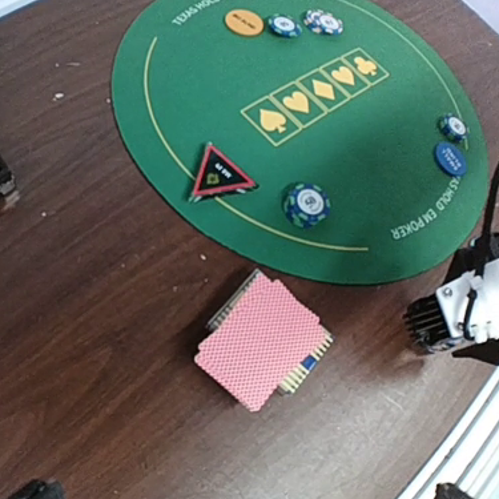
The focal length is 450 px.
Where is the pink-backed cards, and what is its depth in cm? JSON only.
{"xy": [260, 338], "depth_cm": 35.1}
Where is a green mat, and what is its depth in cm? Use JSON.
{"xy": [186, 97], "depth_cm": 44.9}
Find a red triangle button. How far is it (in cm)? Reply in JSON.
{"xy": [221, 172], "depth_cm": 41.7}
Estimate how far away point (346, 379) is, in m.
0.392
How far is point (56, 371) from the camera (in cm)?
34.3
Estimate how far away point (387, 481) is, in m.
0.370
